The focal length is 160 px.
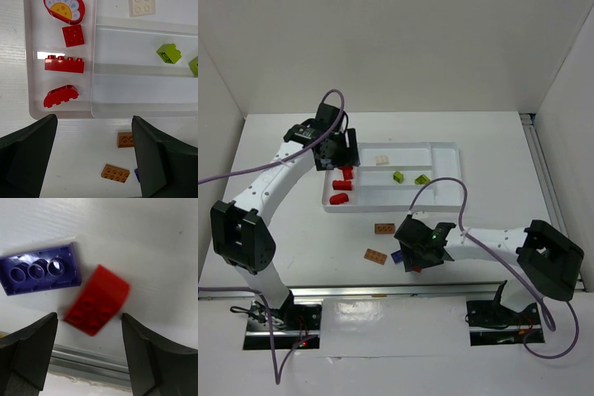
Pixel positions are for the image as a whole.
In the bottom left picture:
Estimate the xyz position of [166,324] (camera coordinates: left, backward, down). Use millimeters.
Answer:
(-62, -151, 25)

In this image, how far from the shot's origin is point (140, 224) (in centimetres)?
11.0

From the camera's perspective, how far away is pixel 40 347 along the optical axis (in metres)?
0.105

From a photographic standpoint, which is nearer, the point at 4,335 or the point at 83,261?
the point at 83,261

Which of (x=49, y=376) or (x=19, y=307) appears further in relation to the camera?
(x=49, y=376)

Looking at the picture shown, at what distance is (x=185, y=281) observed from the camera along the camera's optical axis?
0.129 meters

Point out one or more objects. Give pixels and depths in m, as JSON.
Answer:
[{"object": "bench", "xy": [145, 238], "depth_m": 0.115}, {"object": "red brick", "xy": [97, 301], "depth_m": 0.130}]

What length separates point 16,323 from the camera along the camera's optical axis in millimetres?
164

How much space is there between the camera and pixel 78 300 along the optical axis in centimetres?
13.2

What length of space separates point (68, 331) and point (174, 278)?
10.9 centimetres

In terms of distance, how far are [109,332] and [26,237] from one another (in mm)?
110

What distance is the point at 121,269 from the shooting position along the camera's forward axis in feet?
0.418

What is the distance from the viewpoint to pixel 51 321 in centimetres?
13.1

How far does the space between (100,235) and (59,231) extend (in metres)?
0.030

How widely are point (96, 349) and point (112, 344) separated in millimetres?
19

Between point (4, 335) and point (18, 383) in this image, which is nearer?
point (18, 383)

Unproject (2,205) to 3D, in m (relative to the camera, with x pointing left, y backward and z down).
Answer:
(0.067, -0.109, -0.064)

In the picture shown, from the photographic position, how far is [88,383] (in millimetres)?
196
